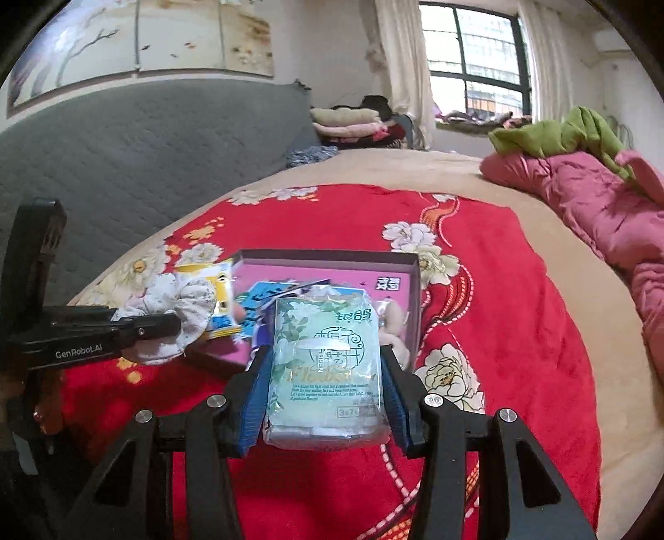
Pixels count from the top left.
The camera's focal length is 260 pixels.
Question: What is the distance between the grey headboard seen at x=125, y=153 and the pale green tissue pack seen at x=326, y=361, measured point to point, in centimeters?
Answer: Around 86.0 cm.

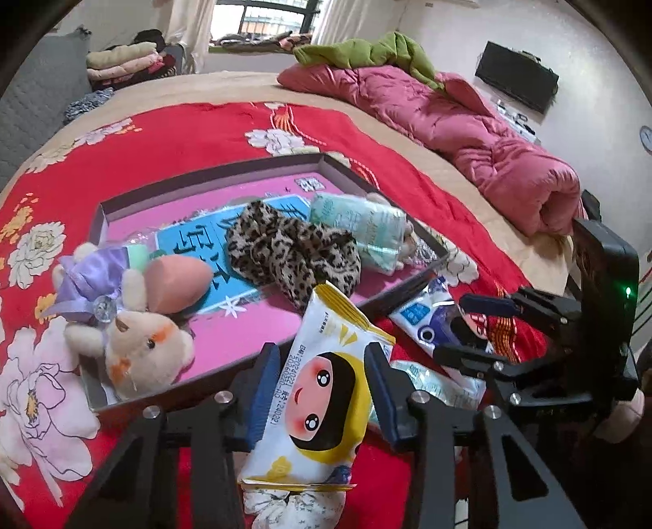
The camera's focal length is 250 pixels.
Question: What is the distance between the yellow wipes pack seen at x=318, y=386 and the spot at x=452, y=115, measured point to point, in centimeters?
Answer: Around 90.3 cm.

